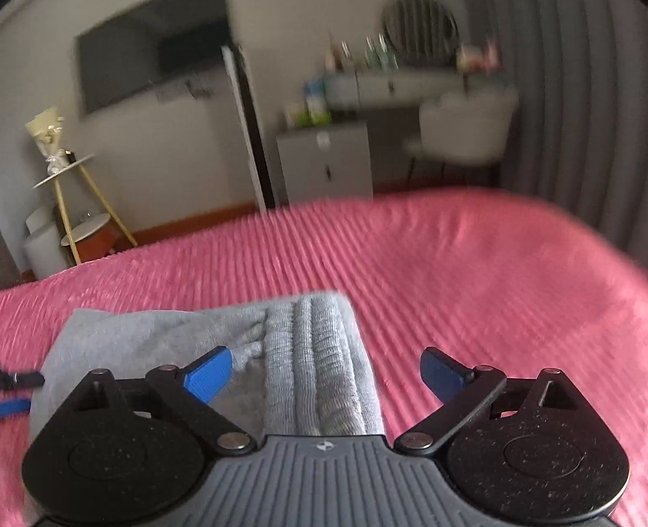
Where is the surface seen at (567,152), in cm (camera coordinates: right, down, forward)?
(94.6, -44.6, 88.9)

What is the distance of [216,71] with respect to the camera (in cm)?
143.2

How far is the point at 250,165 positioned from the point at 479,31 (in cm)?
149.5

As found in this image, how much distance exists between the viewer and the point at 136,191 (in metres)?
1.728

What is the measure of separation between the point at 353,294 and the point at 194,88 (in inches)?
67.05

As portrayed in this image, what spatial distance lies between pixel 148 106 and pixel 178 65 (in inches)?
12.38

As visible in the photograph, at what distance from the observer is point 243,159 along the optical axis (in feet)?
5.651

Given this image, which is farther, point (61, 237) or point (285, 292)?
point (61, 237)

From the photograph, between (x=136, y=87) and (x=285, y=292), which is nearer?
(x=285, y=292)

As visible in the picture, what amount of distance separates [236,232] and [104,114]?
1.767 m

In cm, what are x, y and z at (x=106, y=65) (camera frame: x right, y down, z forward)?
(-129.2, -120.6, 124.1)

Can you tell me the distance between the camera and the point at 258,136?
4.697ft

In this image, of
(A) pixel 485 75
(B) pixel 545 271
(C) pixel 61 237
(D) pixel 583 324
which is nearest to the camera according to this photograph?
(D) pixel 583 324

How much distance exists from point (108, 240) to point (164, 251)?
5.464ft

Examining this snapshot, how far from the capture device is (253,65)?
1402mm

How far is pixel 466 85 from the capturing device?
1.192 metres

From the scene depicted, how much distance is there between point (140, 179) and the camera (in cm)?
169.3

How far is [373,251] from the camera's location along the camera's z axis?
16.06 inches

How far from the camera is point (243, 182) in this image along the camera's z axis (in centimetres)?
179.7

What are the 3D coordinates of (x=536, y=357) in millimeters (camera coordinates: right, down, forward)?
(208, 89, 244)

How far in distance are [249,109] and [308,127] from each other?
0.994ft

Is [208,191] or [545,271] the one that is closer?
[545,271]

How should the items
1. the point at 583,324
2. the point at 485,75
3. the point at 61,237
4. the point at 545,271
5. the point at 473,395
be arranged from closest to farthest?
the point at 473,395 → the point at 583,324 → the point at 545,271 → the point at 485,75 → the point at 61,237
